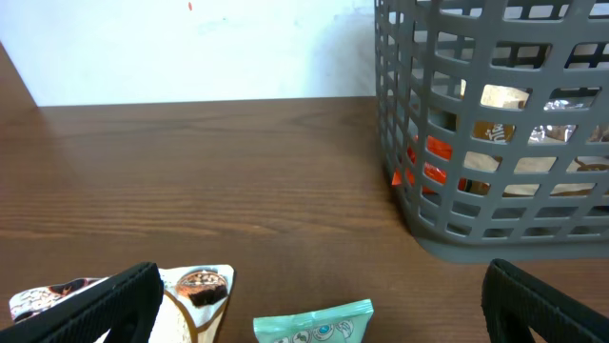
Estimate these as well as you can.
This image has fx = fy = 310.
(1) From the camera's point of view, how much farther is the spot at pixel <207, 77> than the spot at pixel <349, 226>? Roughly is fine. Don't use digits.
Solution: Two hundred fifty-nine millimetres.
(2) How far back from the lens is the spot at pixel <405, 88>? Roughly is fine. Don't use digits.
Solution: Two hundred forty millimetres.
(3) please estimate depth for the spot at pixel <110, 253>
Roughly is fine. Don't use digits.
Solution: Three hundred one millimetres.
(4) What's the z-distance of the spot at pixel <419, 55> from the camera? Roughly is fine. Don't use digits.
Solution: Two hundred three millimetres.
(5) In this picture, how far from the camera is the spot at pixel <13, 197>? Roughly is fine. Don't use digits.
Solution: Three hundred seventy-seven millimetres.
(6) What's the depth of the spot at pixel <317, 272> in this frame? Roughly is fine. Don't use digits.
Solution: Two hundred seventy-eight millimetres.
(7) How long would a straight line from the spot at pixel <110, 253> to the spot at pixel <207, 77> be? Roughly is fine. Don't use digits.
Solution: Three hundred eighty-two millimetres.
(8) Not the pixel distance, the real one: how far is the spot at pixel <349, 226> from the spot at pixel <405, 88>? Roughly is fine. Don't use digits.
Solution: One hundred fifty-one millimetres.
